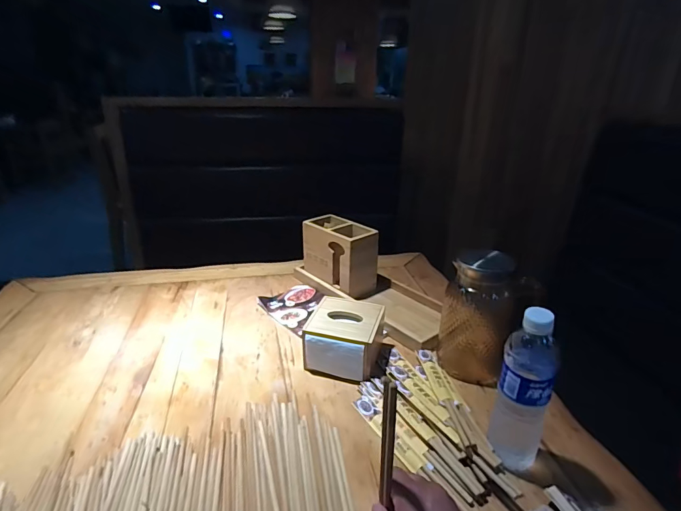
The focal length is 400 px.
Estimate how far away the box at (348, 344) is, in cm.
71.4
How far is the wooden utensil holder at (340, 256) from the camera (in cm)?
96.2
